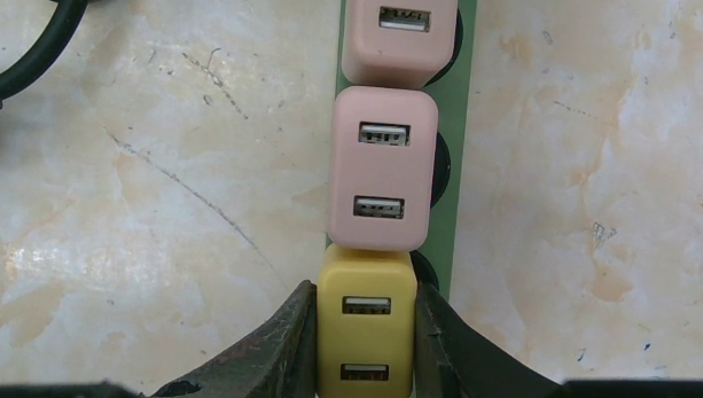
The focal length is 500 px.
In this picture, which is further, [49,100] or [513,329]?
[513,329]

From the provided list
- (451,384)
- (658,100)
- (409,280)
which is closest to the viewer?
(451,384)

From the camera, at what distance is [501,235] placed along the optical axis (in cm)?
20.8

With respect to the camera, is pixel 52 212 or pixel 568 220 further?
pixel 568 220

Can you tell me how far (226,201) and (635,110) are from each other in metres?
0.176

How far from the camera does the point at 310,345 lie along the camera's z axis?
0.326 feet

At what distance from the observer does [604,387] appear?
3.2 centimetres

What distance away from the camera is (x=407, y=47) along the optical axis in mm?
120

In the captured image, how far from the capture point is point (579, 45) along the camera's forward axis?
7.97 inches

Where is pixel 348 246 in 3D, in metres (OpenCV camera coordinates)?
(-0.001, 0.012, 0.124)

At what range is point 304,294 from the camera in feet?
0.418

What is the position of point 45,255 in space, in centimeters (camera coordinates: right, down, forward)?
(-11.4, 2.1, 19.0)

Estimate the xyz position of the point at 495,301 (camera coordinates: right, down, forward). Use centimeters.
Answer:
(6.3, 4.5, 21.1)

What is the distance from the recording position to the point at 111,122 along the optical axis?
0.188m

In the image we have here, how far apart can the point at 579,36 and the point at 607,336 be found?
0.134 m

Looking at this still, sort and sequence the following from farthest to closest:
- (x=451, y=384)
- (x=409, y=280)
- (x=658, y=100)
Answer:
(x=658, y=100) → (x=409, y=280) → (x=451, y=384)

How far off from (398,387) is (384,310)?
0.021 m

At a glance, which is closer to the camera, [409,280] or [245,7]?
[409,280]

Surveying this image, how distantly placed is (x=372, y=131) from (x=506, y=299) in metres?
0.124

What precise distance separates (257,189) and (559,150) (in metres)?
0.126

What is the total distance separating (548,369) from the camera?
0.217 m

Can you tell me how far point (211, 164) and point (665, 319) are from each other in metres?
0.214

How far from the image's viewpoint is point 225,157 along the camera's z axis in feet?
0.634
